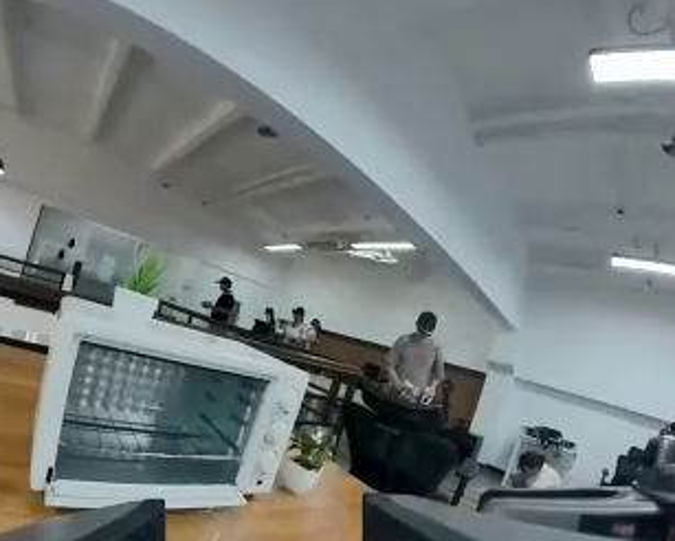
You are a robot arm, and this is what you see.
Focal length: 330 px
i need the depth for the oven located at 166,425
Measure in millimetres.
617 millimetres
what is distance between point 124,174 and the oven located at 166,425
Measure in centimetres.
602 centimetres
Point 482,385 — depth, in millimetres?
4881 millimetres
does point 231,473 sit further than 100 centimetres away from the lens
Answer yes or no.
no
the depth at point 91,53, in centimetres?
291 centimetres
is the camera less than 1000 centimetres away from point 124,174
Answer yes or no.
yes
